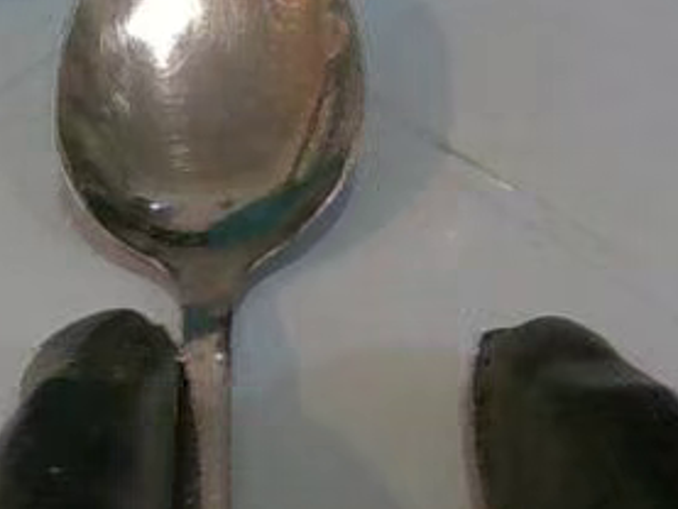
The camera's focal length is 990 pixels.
Depth reading at the metal spoon at (206,50) in metres?
Somewhere near 0.125 m.

How far from the camera would you say point (15,363) is in metres?
Maybe 0.106 m.

What's the range from the camera to point (664,50) in metres?
Roughly 0.145 m from the viewpoint.

Distance, point (182,446) to the metal spoon at (206,50) in metres?
roughly 0.052 m

camera distance: point (152,353) less than point (89,162)? True or false?
true

How much is the distance from point (135,236) to point (664,50) in metres?
Straight line: 0.080 m.

Give me the direct distance from point (15,363) to point (162,67). Answer in metres.
Close to 0.043 m.

